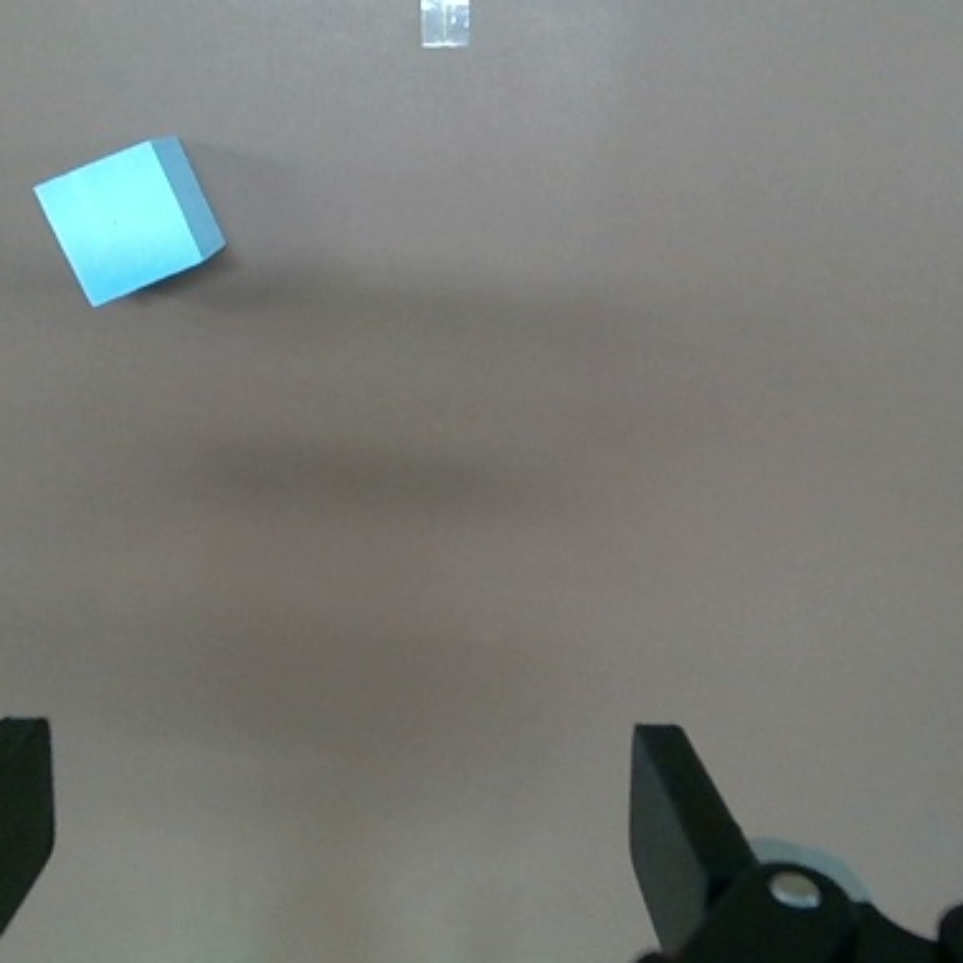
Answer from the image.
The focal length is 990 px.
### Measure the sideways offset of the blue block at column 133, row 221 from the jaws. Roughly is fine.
Lining my fingers up with the blue block at column 133, row 221 takes a sideways move of 0.12 m to the left.

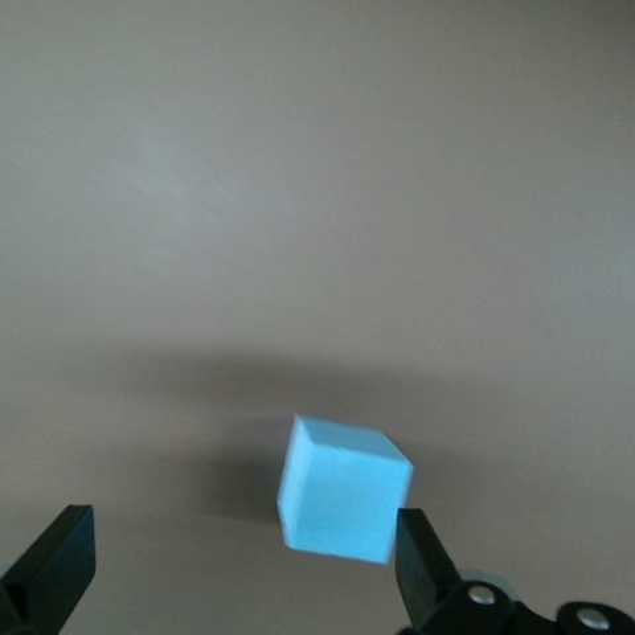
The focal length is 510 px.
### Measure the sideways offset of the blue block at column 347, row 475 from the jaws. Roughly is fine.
Lining my fingers up with the blue block at column 347, row 475 takes a sideways move of 0.05 m to the right.

